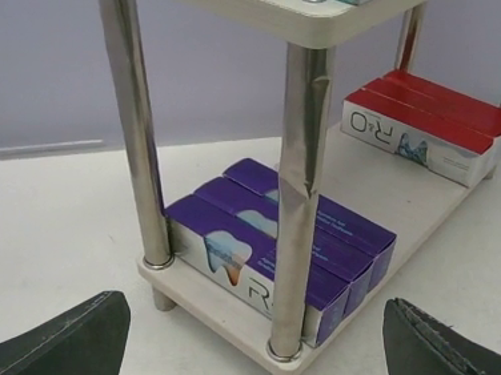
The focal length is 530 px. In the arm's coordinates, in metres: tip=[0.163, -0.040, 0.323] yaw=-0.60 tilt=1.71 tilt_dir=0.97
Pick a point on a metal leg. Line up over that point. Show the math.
Metal leg: at (308, 65)
Spot straight below the gripper: below the picture
Error right in the picture ~ 0.021 m
Error up in the picture ~ 0.156 m
Picture right, in the arm's axes = (cos(yaw), sin(yaw)) = (cos(-0.60), sin(-0.60)) = (0.825, -0.565)
Picture up, in the arm's axes = (-sin(yaw), cos(yaw)) = (0.565, 0.825)
Move = error right * picture right + error up * picture up = 0.021 * (0.825, -0.565) + 0.156 * (0.565, 0.825) = (0.105, 0.117) m
Target = tip + move = (0.163, -0.040) + (0.105, 0.117) = (0.268, 0.077) m
Distance to move = sqrt(0.105**2 + 0.117**2) = 0.157 m
Lined up before the move (within 0.02 m)? 0.157 >= 0.02, so no
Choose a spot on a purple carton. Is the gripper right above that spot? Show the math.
Purple carton: at (211, 241)
Spot straight below the gripper: below the picture
Error right in the picture ~ -0.044 m
Error up in the picture ~ 0.244 m
Picture right, in the arm's axes = (cos(yaw), sin(yaw)) = (cos(-0.60), sin(-0.60)) = (0.825, -0.565)
Picture up, in the arm's axes = (-sin(yaw), cos(yaw)) = (0.565, 0.825)
Move = error right * picture right + error up * picture up = -0.044 * (0.825, -0.565) + 0.244 * (0.565, 0.825) = (0.102, 0.226) m
Target = tip + move = (0.163, -0.040) + (0.102, 0.226) = (0.265, 0.186) m
Distance to move = sqrt(0.102**2 + 0.226**2) = 0.248 m
Lined up (within 0.02 m)? 0.248 >= 0.02, so no
